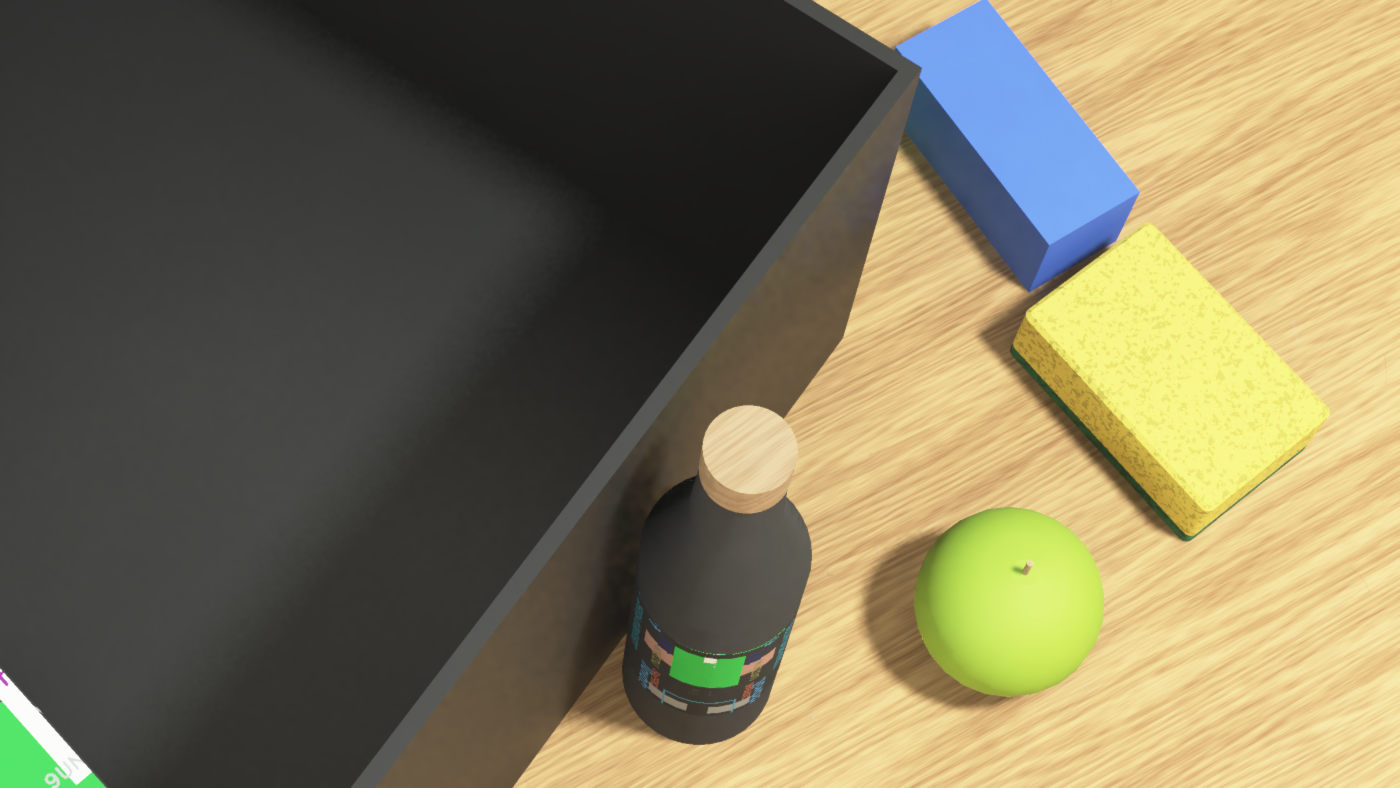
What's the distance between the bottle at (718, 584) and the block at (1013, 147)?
30 cm
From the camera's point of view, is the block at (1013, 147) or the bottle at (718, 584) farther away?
the block
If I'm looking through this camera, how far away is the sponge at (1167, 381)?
104 cm
